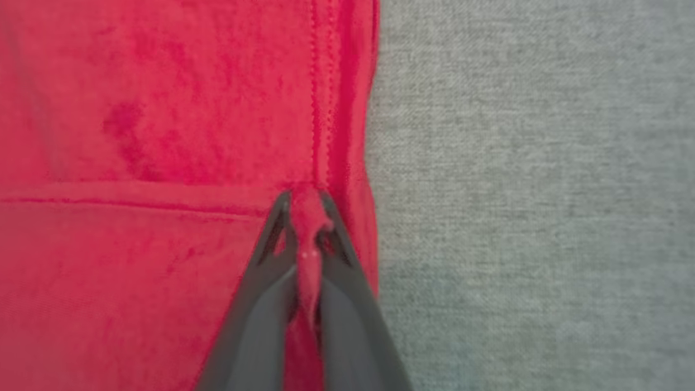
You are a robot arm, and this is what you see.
What distance is there between the garment located at (133,34) and the point at (651,307)? Use a full sentence.

The real-world distance between the garment located at (133,34) and the point at (651,307) is approximately 15.5 cm.

Could you estimate how far the garment located at (133,34) is from the camera? Use a full sentence.

Measured from the camera, the garment located at (133,34) is 11.5 cm away.

Could you estimate how far the hem located at (331,34) is from the camera? Use a full sentence.

Looking through the camera, the hem located at (331,34) is about 11.0 cm away.

